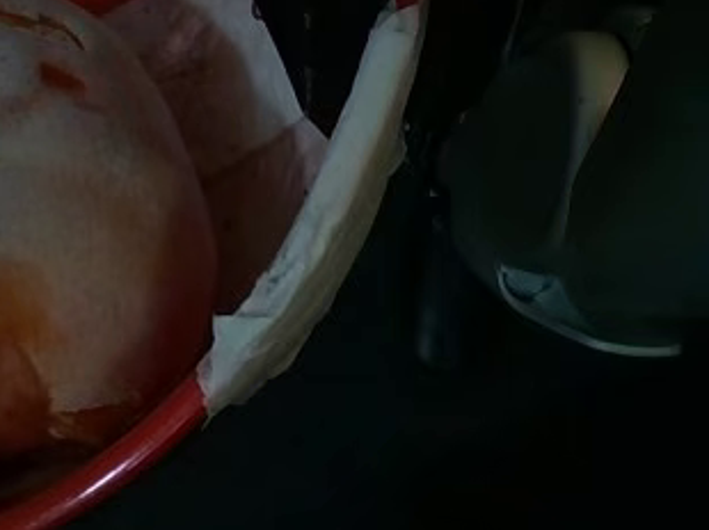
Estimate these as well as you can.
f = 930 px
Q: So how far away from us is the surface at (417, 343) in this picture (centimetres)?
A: It's 65.9 centimetres away.
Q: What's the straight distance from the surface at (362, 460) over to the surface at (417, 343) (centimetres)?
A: Around 9.2 centimetres, point to point.
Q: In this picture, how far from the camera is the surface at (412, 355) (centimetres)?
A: I'd estimate 66.1 centimetres.
